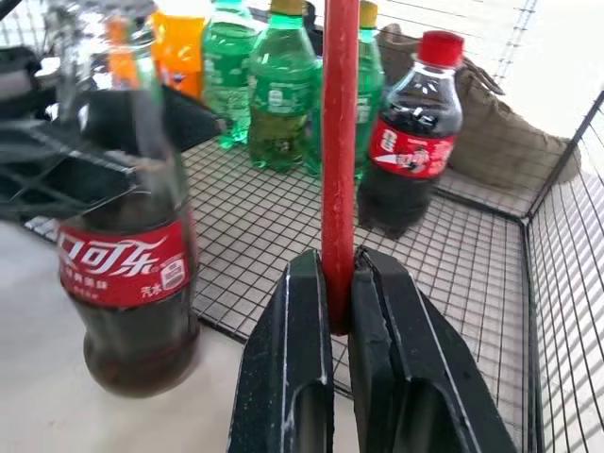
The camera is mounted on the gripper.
Question: Tell me how far into the scene the opener at (x=340, y=142) sits, measured from the camera. In centimeters, please. Round it.
Answer: 8

Question: Checking: how far is the point at (x=42, y=276) from the opener at (x=340, y=142)? In centimeters, please. Round it.
Answer: 24

Question: What's the camera depth reading for the point at (x=42, y=276)? In centimeters, please. Round it.
Answer: 24

Question: Work out which of the point at (x=261, y=345) and the point at (x=168, y=374) is closer to the camera.
Answer: point at (x=261, y=345)

Question: distance camera the point at (x=505, y=304)
In centimeters, please. Round it.
Answer: 27

Question: Relative to the camera, is the point at (x=105, y=165) farther off than the point at (x=330, y=154)?
Answer: Yes

Question: How far back from the lens is the point at (x=539, y=166)? In centimeters, please. Round it.
Answer: 37

